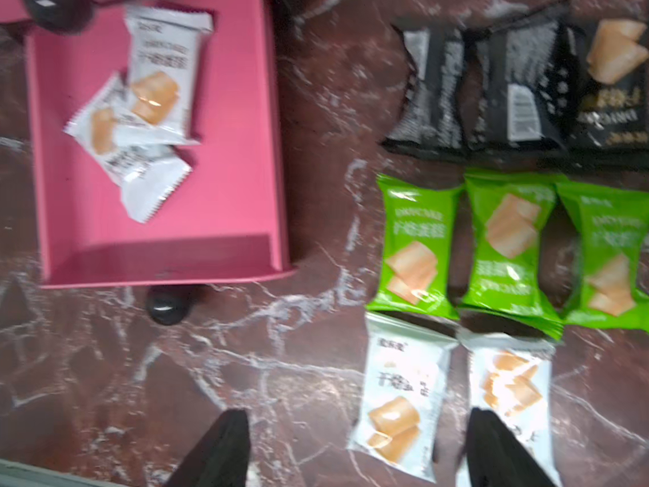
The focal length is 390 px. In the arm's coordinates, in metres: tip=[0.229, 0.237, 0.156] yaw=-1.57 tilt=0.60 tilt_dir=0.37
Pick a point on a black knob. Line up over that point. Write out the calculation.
Black knob: at (58, 1)
Where the gripper would land: (414, 323)
Offset right in the image ≈ -0.158 m
Offset up in the image ≈ 0.149 m
Image right, in the arm's axes = (cos(yaw), sin(yaw)) = (cos(-1.57), sin(-1.57)) = (0.001, -1.000)
Image up, in the arm's axes = (-sin(yaw), cos(yaw)) = (1.000, 0.001)
Move = offset right × image right + offset up × image up = -0.158 × (0.001, -1.000) + 0.149 × (1.000, 0.001) = (0.149, 0.158) m
New position = tip + move = (0.229, 0.237) + (0.149, 0.158) = (0.378, 0.395) m
Distance to move = √(0.149² + 0.158²) = 0.217 m
Lined up before the move (within 0.02 m)? 0.217 ≥ 0.02, so no
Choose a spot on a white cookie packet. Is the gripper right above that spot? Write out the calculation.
White cookie packet: at (168, 32)
Where the gripper would land: (414, 323)
Offset right in the image ≈ -0.153 m
Offset up in the image ≈ 0.169 m
Image right, in the arm's axes = (cos(yaw), sin(yaw)) = (cos(-1.57), sin(-1.57)) = (0.001, -1.000)
Image up, in the arm's axes = (-sin(yaw), cos(yaw)) = (1.000, 0.001)
Move = offset right × image right + offset up × image up = -0.153 × (0.001, -1.000) + 0.169 × (1.000, 0.001) = (0.169, 0.153) m
New position = tip + move = (0.229, 0.237) + (0.169, 0.153) = (0.398, 0.390) m
Distance to move = √(0.169² + 0.153²) = 0.228 m
Lined up (within 0.02 m)? 0.228 ≥ 0.02, so no
